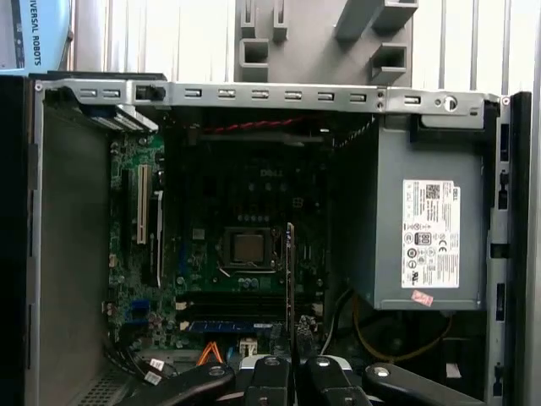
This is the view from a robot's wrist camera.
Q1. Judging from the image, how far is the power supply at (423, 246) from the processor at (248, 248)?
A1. Around 19.1 centimetres, point to point.

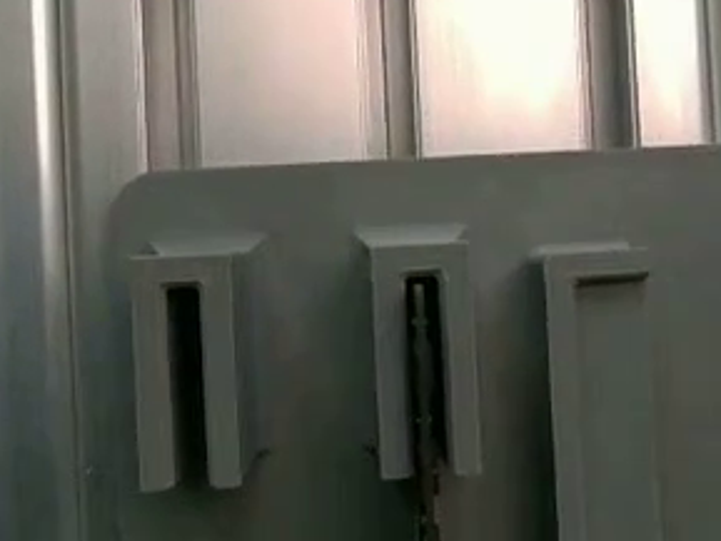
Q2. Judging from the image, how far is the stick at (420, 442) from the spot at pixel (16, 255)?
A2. Around 7.9 centimetres, point to point.

